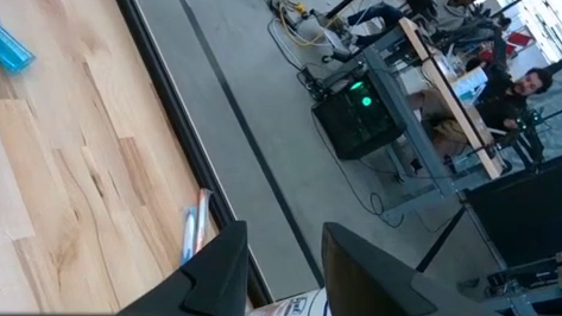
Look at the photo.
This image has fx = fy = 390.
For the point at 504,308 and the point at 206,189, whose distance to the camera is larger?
The point at 504,308.

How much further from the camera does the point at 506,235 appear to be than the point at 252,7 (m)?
Roughly 1.88 meters.

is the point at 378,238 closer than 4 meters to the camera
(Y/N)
Y.

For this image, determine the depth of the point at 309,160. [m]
Roughly 2.73 meters.

